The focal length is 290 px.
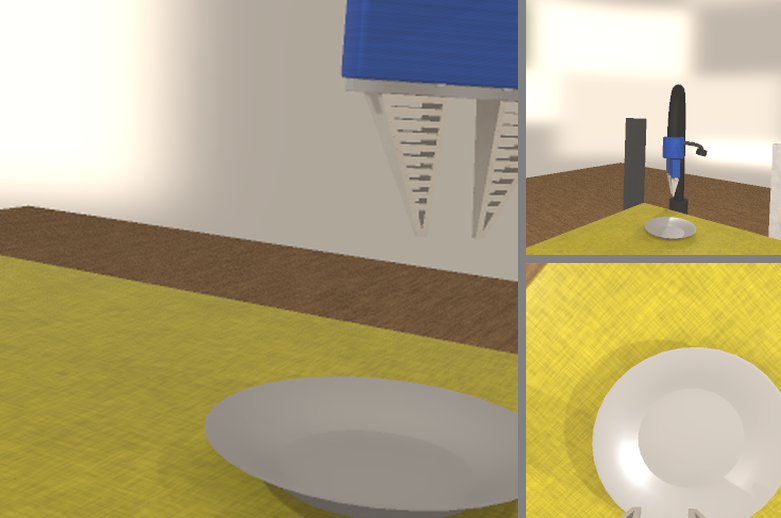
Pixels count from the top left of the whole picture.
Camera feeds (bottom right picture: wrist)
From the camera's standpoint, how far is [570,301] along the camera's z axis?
0.849 feet

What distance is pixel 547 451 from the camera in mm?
291

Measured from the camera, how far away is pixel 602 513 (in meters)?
0.304

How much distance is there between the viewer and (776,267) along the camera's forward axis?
0.245 metres

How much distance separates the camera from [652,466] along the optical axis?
28.6cm

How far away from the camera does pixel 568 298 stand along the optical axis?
0.259m

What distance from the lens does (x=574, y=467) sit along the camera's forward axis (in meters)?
0.294

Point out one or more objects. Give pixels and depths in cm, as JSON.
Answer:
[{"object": "plate", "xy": [693, 439], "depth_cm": 27.8}]
